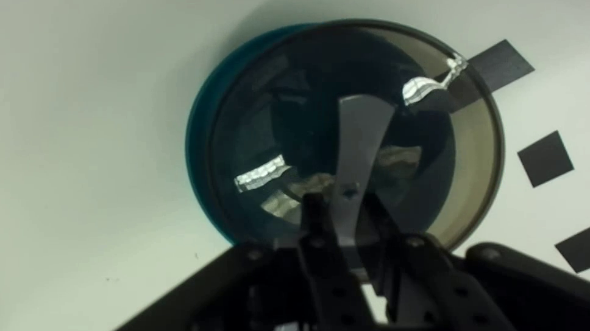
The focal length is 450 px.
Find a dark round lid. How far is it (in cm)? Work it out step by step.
Position in the image: (349, 57)
Edges: (211, 130), (501, 135)
Apparent span = sqrt((501 - 211)**2 + (135 - 130)**2) = 290 px
Real span ~ 11.9 cm
Distance from the camera = focal length * real span / apparent span = 450 * 11.9 / 290 = 18.5 cm
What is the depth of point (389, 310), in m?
0.134
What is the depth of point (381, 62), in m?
0.171
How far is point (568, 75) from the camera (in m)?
0.186
